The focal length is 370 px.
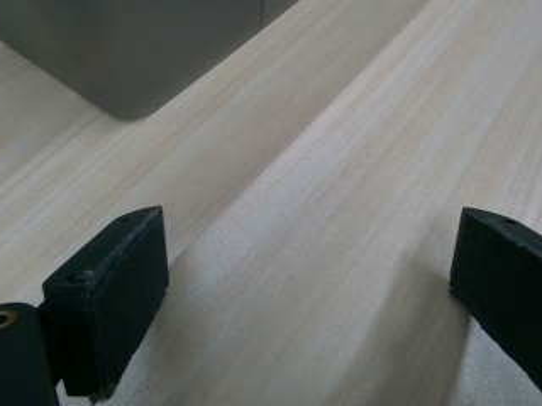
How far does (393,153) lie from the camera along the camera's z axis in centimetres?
12.5

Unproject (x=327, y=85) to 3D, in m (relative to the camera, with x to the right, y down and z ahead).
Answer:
(0.022, -0.045, 0.140)

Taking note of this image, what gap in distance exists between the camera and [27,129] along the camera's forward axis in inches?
5.15

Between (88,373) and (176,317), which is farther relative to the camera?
(176,317)

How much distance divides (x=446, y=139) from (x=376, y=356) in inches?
3.08

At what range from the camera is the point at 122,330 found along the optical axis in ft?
0.231

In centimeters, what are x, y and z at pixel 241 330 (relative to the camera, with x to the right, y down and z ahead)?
(-0.8, 3.4, 9.8)

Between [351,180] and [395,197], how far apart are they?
0.59 inches

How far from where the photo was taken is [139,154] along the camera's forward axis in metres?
0.126

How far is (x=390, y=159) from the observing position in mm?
124

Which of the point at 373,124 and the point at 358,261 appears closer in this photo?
the point at 358,261

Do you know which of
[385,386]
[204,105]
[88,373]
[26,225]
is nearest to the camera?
[88,373]

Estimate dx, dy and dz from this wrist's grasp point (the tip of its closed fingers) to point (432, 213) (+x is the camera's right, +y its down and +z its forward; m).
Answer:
(0.039, -0.004, 0.001)

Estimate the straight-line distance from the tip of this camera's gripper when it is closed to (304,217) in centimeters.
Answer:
0.4

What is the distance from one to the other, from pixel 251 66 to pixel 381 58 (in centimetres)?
5.3

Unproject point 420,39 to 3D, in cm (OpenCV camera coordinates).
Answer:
(6.3, -6.9, 15.3)

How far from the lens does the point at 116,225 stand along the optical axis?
0.079 m

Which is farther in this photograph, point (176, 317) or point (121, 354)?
point (176, 317)

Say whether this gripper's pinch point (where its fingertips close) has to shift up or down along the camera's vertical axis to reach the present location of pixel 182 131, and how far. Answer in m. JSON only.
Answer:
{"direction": "up", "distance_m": 0.033}

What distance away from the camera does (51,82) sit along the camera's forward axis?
0.463ft

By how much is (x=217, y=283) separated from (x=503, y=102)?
124mm

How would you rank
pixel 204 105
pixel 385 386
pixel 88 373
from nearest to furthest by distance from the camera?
pixel 88 373 < pixel 385 386 < pixel 204 105

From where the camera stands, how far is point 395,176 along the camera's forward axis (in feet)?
0.396

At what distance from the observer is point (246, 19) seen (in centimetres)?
14.1

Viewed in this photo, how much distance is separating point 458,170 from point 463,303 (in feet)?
0.149

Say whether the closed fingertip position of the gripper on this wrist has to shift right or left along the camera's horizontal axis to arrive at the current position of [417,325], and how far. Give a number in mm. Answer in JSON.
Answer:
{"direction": "right", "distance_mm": 28}

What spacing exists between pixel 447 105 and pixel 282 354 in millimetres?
106
